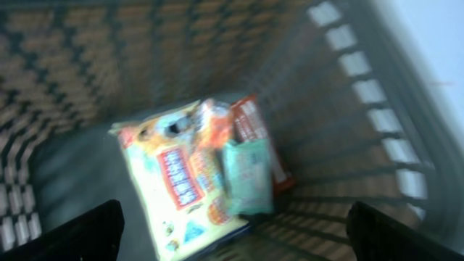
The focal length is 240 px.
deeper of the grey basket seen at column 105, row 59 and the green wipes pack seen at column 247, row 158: green wipes pack
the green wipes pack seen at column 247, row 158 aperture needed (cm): 7.7
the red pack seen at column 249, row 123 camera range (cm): 41.6
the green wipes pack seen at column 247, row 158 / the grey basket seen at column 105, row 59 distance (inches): 9.4
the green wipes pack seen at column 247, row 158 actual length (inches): 4.4
